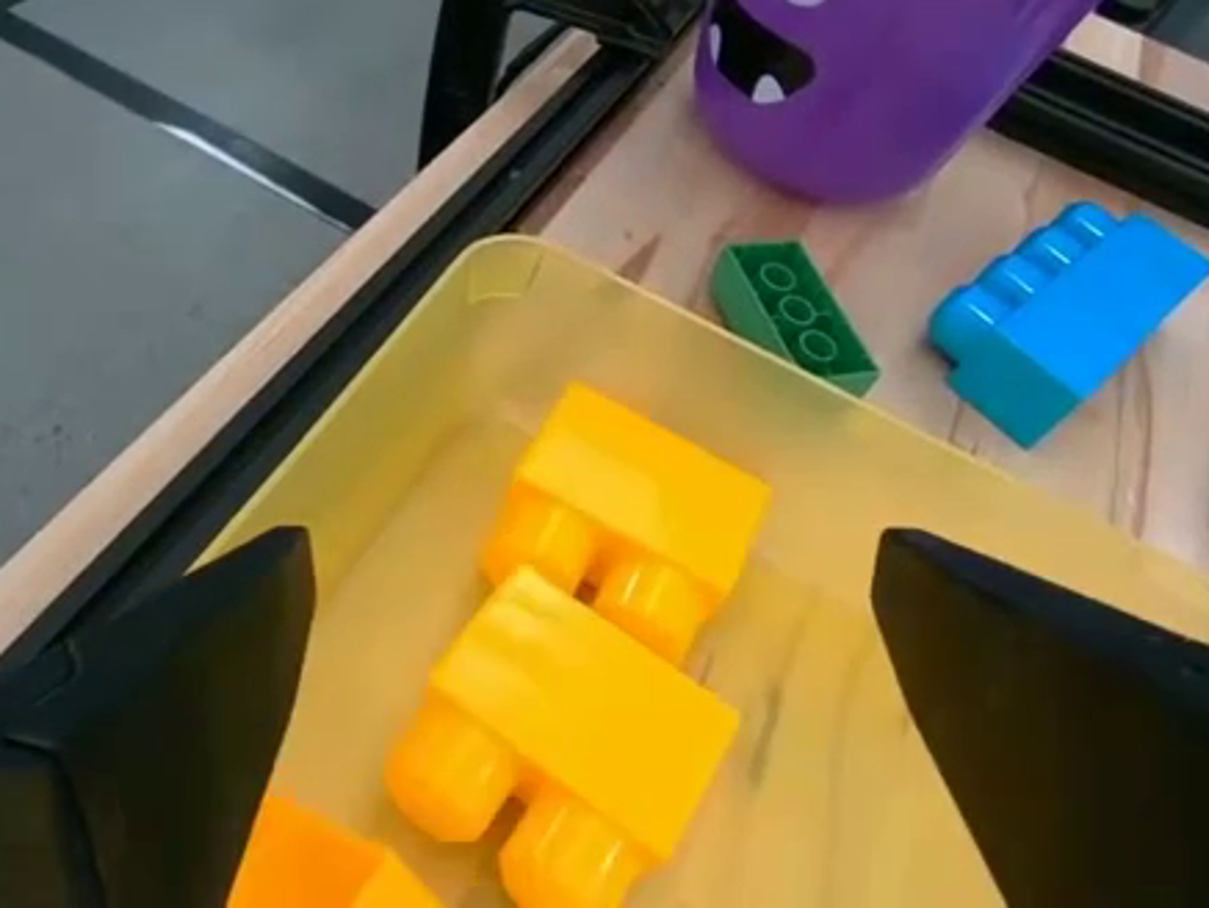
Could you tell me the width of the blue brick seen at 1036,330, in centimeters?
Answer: 5.4 cm
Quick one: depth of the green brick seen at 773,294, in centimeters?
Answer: 30.6 cm
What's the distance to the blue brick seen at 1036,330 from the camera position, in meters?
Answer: 0.310 m
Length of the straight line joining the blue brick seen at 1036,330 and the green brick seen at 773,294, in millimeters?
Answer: 94 mm
